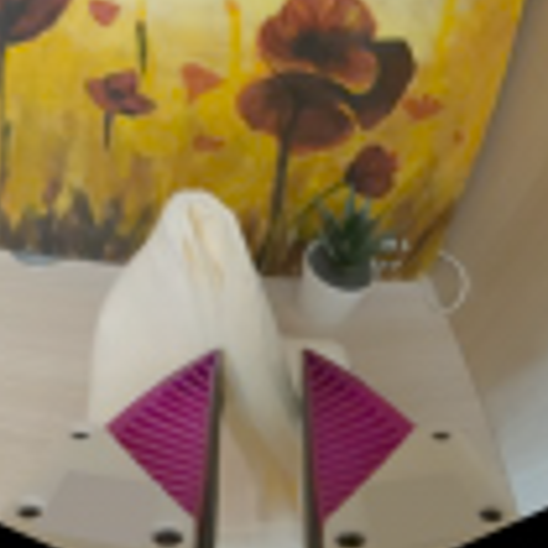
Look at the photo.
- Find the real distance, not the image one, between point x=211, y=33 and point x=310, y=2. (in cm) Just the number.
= 6.8
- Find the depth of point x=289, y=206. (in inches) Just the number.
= 13.9
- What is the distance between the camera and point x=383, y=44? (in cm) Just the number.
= 27.9
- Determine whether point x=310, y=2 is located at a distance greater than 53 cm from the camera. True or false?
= False.
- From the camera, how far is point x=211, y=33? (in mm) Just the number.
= 259
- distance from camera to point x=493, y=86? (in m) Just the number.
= 0.311
